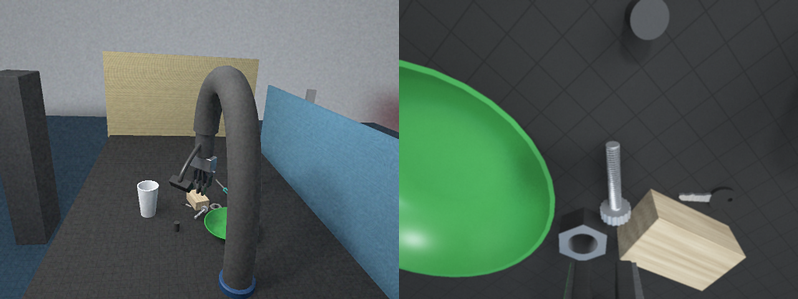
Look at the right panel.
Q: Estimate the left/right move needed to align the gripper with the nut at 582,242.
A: I'd say 0.018 m left.
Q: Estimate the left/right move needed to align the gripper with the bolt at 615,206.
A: I'd say 0.010 m right.
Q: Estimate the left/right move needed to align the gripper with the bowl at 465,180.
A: I'd say 0.106 m left.
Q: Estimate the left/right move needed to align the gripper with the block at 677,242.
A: I'd say 0.057 m right.
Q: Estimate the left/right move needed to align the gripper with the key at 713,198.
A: I'd say 0.090 m right.
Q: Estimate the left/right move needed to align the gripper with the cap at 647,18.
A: I'd say 0.020 m right.
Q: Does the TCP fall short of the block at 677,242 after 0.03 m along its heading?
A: Yes.
